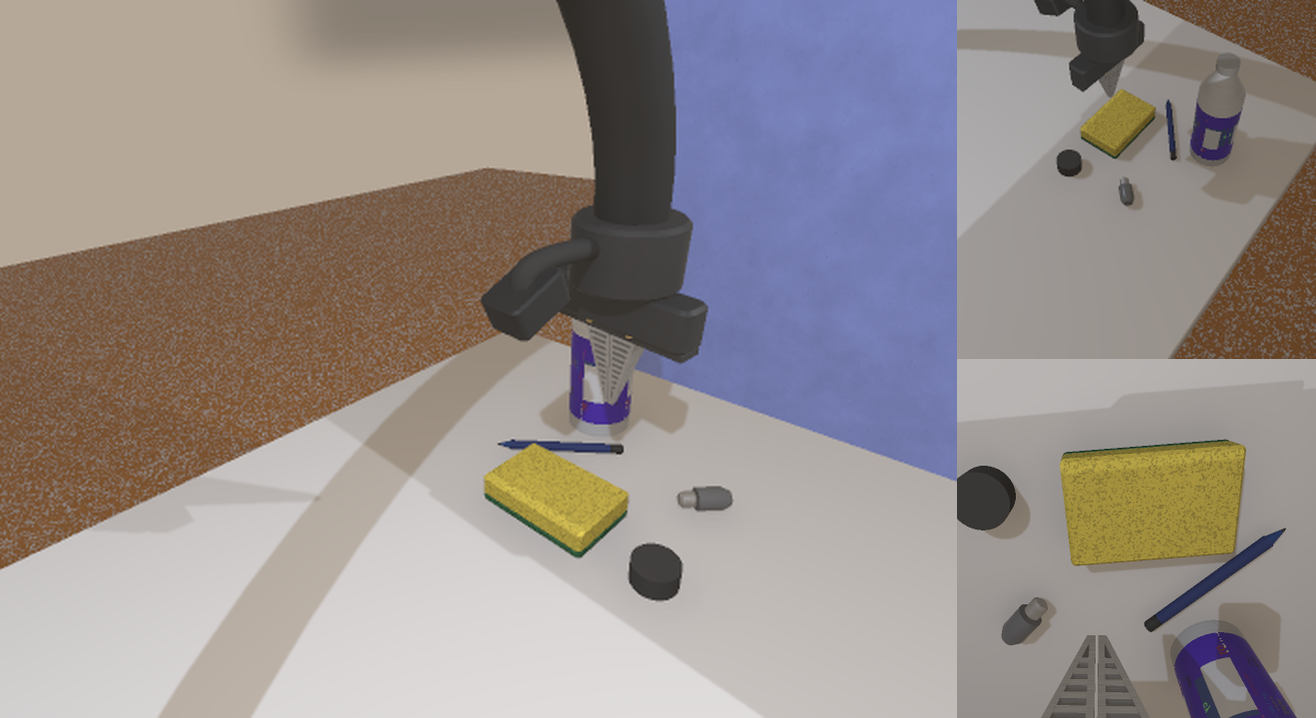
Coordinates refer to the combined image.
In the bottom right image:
Looking through the camera, the pen seen at (1213, 579) is about 9.8 inches away.
Looking through the camera, the sponge seen at (1152, 501) is about 7.8 inches away.
Looking through the camera, the plug seen at (1024, 621) is about 8.9 inches away.
Looking through the camera, the cap seen at (982, 498) is about 7.4 inches away.
